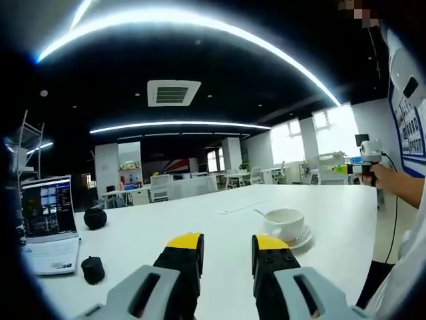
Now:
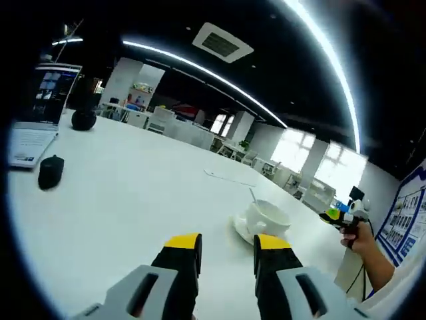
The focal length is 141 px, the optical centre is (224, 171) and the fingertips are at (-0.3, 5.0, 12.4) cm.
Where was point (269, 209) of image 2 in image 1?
[279, 214]
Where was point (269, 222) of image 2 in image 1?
[283, 225]
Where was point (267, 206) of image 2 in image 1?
[277, 213]
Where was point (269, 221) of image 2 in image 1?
[282, 224]
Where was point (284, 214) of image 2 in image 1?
[294, 210]
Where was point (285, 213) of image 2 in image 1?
[294, 209]
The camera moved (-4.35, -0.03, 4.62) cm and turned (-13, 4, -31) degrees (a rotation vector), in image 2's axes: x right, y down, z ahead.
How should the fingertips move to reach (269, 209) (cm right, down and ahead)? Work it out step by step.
Same point in image 1: (279, 214)
Lens distortion: small
Corrected for the turn = (279, 214) rotated by (13, -4, 31) degrees = (246, 199)
Shift in x = 246 - 269 = -23 px
Pixels from centre = 246 - 224 = 22 px
Depth = (focal length · move right - pixels from centre · move ahead) / shift = (141 · (-4.35) - 22 · 4.62) / (-23) = (-613.35 - 101.64) / (-23) = -714.99 / (-23) = 31.1 cm
Right of the camera ≈ 10.6 cm
Down from the camera ≈ 8.9 cm
Offset = (right, down, depth) - fingertips = (10.6, 8.9, 31.1) - (-0.3, 5.0, 12.4) = (10.9, 3.9, 18.7) cm
Would the fingertips close on that exact spot? no
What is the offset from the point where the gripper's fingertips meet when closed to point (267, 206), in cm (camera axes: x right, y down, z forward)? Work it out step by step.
Same point in image 1: (277, 213)
Lens distortion: small
Corrected for the turn = (277, 213) rotated by (13, -4, 31) degrees = (245, 198)
Shift in x = 245 - 267 = -22 px
Pixels from centre = 245 - 224 = 21 px
Depth = (focal length · move right - pixels from centre · move ahead) / shift = (141 · (-4.35) - 21 · 4.62) / (-22) = (-613.35 - 97.02) / (-22) = -710.37 / (-22) = 32.3 cm
Right of the camera ≈ 10.6 cm
Down from the camera ≈ 8.5 cm
Offset = (right, down, depth) - fingertips = (10.6, 8.5, 32.3) - (-0.3, 5.0, 12.4) = (10.9, 3.5, 19.9) cm
Would the fingertips close on that exact spot? no
